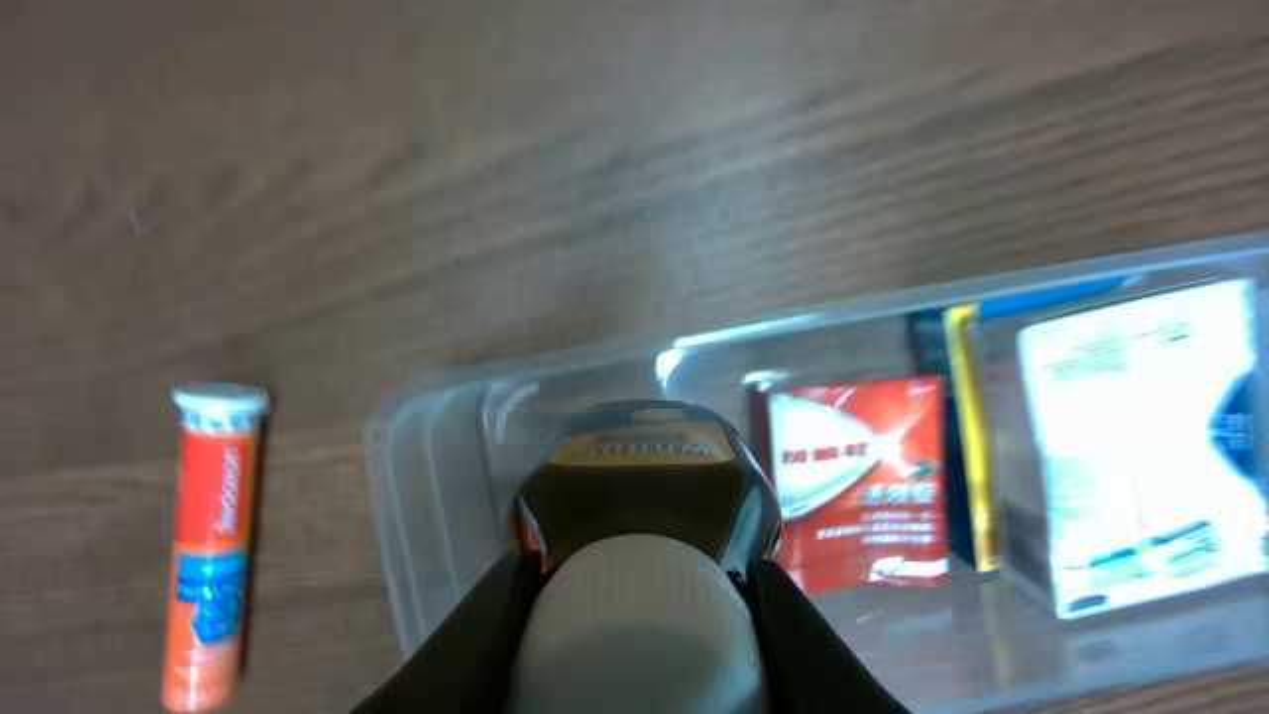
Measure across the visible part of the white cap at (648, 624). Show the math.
Real size ~ 2.6 cm
Edges: (528, 624), (750, 624)
Size in pixels = 750 - 528 = 222 px
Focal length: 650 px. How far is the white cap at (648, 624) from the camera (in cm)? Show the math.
Depth = focal length * real size / size in pixels = 650 * 2.6 / 222 = 7.6 cm
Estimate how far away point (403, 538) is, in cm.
29.3
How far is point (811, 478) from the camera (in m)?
0.261
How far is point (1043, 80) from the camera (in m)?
0.286
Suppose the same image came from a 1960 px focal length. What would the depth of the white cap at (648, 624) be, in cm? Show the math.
Depth = focal length * real size / size in pixels = 1960 * 2.6 / 222 = 23.0 cm
